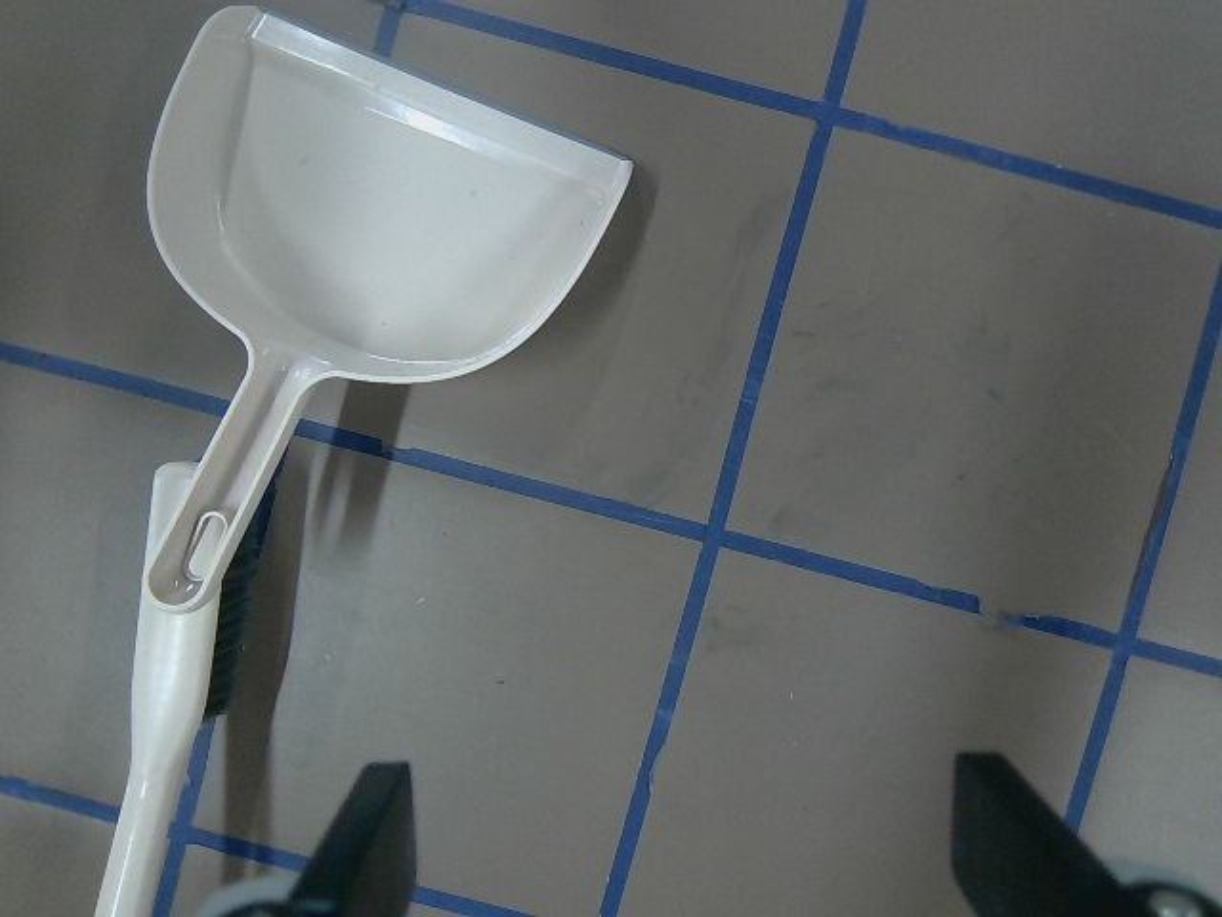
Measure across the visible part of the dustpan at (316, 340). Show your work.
Actual size ≈ 28.6 cm
Edge pixels: (213, 594), (422, 81)
Size in the image = √((422 - 213)² + (594 - 81)²) = 554 px
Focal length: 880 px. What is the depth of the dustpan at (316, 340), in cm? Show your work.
Depth = focal length × actual size / size in the image = 880 × 28.6 / 554 = 45.4 cm
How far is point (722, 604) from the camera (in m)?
0.490
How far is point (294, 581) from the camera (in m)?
0.489
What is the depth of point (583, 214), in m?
0.475
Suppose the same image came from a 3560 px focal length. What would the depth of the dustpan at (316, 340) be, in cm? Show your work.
Depth = focal length × actual size / size in the image = 3560 × 28.6 / 554 = 183.8 cm
